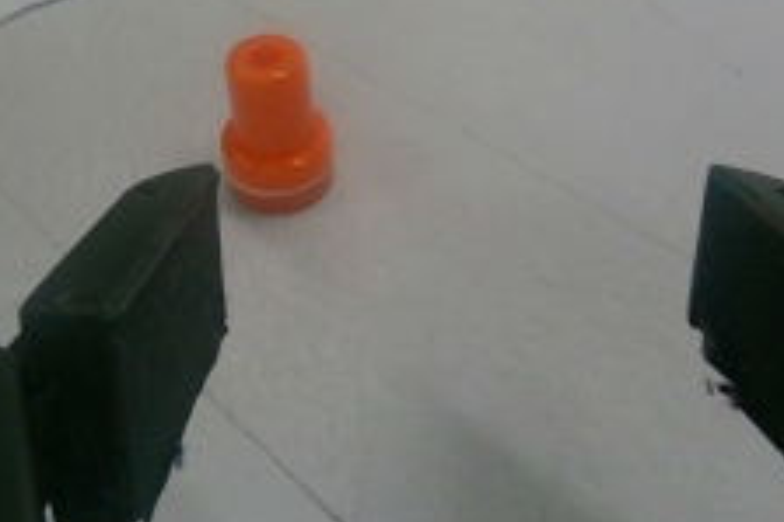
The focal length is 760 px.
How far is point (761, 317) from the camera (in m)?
0.084
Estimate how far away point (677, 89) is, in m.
0.211
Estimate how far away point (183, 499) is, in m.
0.137
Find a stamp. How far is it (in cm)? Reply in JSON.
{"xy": [274, 124], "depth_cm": 16.9}
